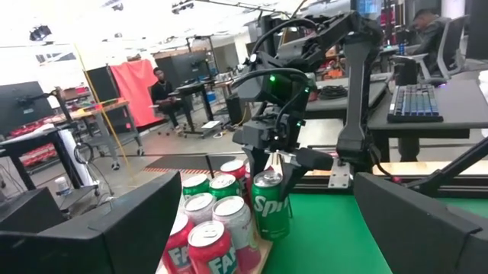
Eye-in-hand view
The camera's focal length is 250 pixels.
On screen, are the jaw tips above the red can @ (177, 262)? Yes.
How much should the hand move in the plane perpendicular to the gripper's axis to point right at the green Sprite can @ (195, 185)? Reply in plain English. 11.6 cm to the left and 20.8 cm down, roughly.
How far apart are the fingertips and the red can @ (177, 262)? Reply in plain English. Estimated at 33.7 cm.
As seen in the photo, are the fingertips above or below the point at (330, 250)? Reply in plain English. The fingertips appear above the point at (330, 250) in the photo.
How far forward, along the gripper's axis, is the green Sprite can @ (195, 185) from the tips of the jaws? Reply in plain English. 35.0 cm ahead.
